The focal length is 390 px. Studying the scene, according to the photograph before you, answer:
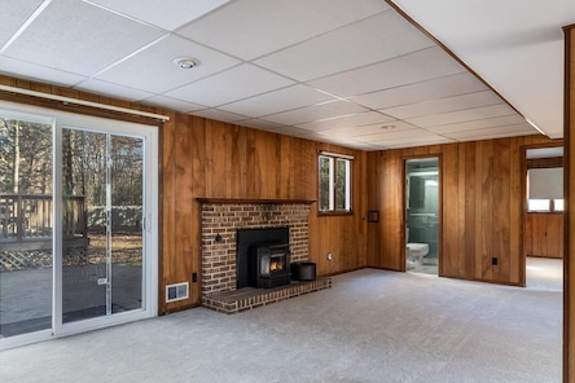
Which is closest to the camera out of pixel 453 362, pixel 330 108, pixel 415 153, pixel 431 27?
pixel 431 27

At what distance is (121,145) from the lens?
424cm

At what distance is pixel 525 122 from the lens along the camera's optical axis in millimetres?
5041

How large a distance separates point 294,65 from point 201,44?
0.75m

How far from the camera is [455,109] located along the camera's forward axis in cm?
443

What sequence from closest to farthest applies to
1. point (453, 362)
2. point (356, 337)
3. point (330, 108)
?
point (453, 362) → point (356, 337) → point (330, 108)

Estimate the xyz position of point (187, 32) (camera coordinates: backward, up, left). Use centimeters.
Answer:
(-258, 103, 65)

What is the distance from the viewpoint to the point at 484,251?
20.6 feet

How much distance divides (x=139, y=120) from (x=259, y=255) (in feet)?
7.42

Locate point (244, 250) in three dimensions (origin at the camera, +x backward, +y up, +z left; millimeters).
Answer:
(-5241, -814, 595)

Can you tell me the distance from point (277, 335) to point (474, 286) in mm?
3796

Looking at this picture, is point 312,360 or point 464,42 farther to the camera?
point 312,360

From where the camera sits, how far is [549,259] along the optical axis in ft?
29.5

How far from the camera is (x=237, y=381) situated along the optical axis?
267cm

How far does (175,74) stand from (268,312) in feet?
9.04

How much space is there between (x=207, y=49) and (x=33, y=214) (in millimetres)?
2633

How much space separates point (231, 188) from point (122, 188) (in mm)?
1463

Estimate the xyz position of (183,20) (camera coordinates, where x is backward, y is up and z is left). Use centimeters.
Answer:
(-240, 103, 63)

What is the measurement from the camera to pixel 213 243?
191 inches

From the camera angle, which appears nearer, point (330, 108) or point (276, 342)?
point (276, 342)

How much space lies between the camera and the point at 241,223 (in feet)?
17.2

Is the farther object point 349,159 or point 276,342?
point 349,159

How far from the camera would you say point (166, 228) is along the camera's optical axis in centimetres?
449
